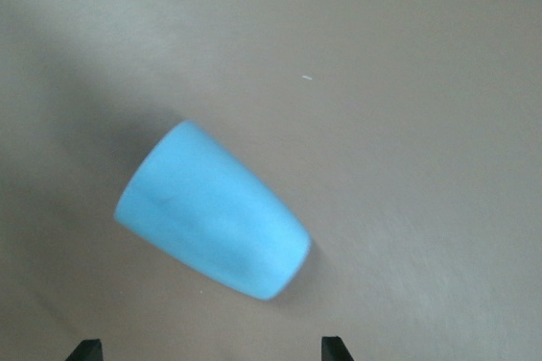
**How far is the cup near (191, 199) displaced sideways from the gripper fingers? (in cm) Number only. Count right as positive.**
-1.3

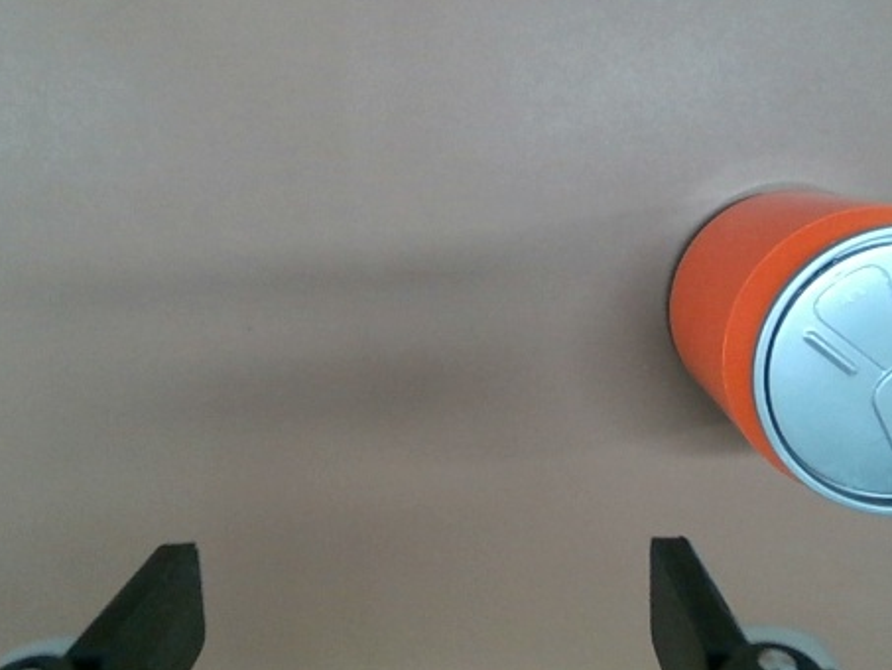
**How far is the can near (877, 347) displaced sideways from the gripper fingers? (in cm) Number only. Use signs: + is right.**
23.2

